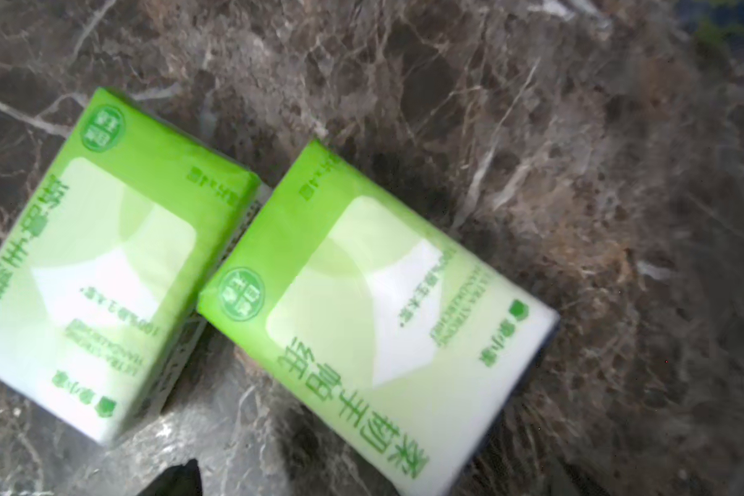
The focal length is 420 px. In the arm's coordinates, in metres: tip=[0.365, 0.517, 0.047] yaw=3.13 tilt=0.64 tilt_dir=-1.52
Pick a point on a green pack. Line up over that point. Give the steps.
Green pack: pixel (399, 335)
Going straight down, the gripper lands at: (369, 480)
Error right in the picture ≈ 0.008 m
Error up in the picture ≈ 0.030 m
Picture right, in the arm's axes = (cos(yaw), sin(yaw)) = (cos(3.13), sin(3.13)) = (-1.000, 0.012)
Picture up, in the arm's axes = (-sin(yaw), cos(yaw)) = (-0.012, -1.000)
Move = error right · picture right + error up · picture up = 0.008 · (-1.000, 0.012) + 0.030 · (-0.012, -1.000) = (-0.008, -0.030) m
Goal = tip + move = (0.365, 0.517) + (-0.008, -0.030) = (0.357, 0.487) m
Distance to move = √((-0.008)² + (-0.030)²) = 0.031 m
Already lined up (within 0.02 m)? 0.031 ≥ 0.02, so no
